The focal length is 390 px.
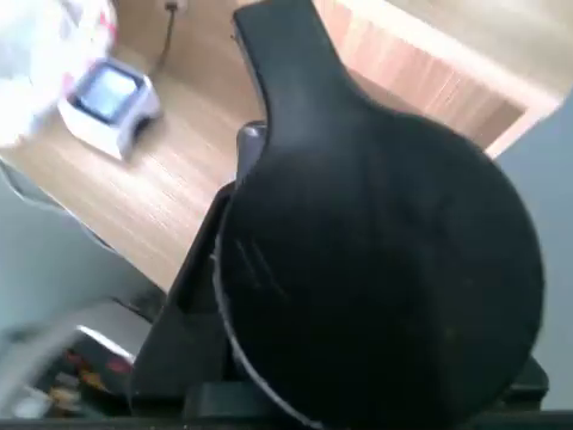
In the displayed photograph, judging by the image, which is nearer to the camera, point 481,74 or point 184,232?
point 481,74

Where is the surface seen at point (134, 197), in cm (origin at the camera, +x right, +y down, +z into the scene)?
(-21.7, -2.5, 54.4)

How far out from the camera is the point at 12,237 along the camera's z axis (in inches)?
47.17

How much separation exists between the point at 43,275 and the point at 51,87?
83.3 centimetres

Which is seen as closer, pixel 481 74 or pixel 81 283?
pixel 481 74

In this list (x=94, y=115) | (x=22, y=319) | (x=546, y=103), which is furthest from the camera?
(x=22, y=319)

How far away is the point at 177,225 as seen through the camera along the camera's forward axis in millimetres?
537

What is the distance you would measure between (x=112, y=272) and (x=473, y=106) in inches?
42.55

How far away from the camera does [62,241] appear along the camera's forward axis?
3.975 feet

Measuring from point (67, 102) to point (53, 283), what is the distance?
0.84 m

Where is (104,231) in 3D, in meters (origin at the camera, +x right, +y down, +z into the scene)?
(-0.250, 0.022, 0.521)

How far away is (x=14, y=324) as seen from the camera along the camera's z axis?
1104mm

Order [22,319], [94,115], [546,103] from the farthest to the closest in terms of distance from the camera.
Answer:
[22,319]
[94,115]
[546,103]

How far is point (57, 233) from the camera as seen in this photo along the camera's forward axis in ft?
4.00

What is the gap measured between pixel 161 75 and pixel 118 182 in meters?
0.20

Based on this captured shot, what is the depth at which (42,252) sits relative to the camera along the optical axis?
1191mm

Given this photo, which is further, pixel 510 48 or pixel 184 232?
pixel 184 232

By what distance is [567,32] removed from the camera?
0.37 meters

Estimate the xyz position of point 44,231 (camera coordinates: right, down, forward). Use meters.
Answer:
(-0.783, 0.052, 1.218)

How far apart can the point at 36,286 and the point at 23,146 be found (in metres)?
0.78

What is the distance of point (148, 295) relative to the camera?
1.17m

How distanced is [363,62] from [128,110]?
37.5cm

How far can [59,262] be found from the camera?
1186 mm
